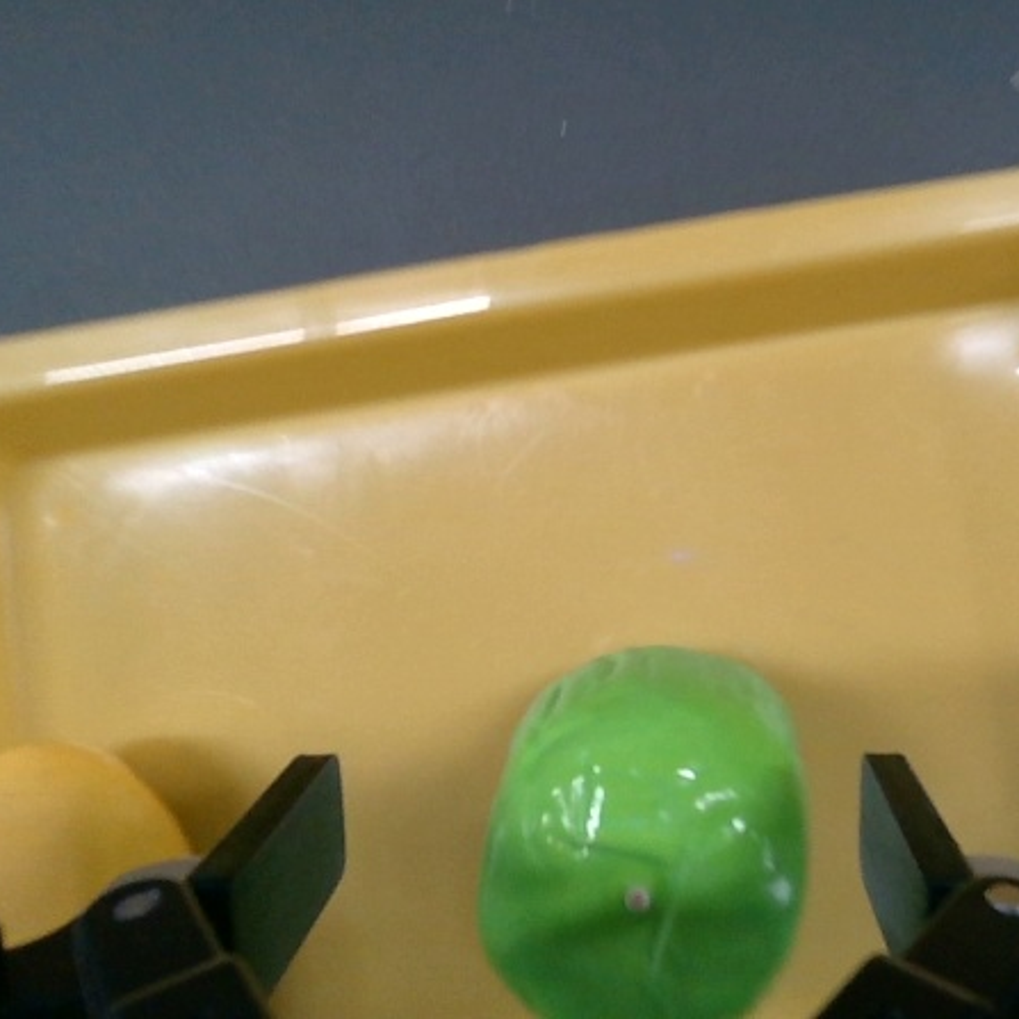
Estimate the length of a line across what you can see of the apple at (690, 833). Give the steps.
True size ≈ 5.8 cm
Edge pixels: (488, 833), (808, 833)
Size in pixels = 808 − 488 = 320 px
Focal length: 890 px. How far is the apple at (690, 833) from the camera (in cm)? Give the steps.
Distance = focal length × true size / size in pixels = 890 × 5.8 / 320 = 16.1 cm
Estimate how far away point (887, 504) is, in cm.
22.5
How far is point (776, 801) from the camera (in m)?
0.155
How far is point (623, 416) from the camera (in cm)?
23.0
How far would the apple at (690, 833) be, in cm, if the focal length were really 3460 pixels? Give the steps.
Distance = focal length × true size / size in pixels = 3460 × 5.8 / 320 = 62.7 cm
